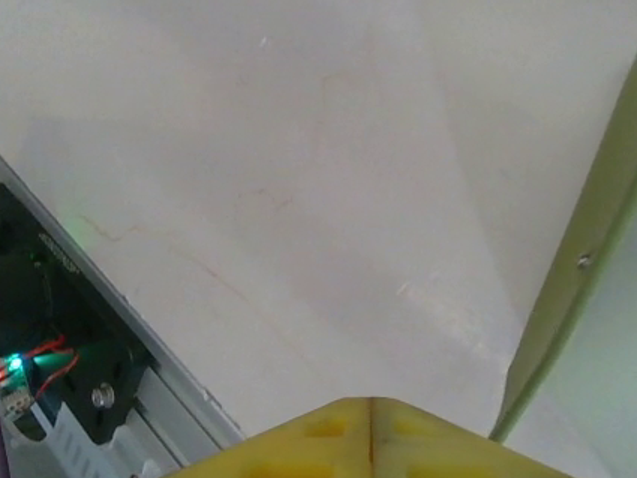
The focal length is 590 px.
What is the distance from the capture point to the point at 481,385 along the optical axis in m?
0.206

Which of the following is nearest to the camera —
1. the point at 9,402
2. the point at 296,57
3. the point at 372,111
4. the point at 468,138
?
the point at 468,138

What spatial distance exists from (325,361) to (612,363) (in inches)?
4.54

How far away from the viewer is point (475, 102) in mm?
202

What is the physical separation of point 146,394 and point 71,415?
0.255 ft

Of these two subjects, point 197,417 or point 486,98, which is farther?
point 197,417

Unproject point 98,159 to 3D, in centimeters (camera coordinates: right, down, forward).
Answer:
(-12.8, -4.7, 35.2)

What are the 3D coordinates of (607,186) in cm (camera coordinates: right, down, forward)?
(8.2, -1.5, 16.1)

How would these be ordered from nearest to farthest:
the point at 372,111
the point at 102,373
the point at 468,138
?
the point at 468,138 → the point at 372,111 → the point at 102,373

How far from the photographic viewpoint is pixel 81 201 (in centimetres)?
36.4

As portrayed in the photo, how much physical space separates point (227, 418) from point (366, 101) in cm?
16.6

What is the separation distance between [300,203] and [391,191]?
0.152ft

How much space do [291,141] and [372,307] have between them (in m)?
0.080

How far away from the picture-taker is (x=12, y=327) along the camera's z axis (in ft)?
1.128

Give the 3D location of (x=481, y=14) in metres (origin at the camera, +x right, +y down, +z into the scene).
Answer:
(0.057, -0.078, 0.198)

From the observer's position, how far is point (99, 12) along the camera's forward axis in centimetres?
34.4

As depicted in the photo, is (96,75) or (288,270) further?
(96,75)

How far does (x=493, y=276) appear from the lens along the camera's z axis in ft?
0.660

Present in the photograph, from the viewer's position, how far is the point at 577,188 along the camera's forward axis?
0.182 m

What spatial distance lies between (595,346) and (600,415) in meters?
0.022

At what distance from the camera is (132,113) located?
1.078ft

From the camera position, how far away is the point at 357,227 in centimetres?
23.7

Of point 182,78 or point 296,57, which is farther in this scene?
point 182,78
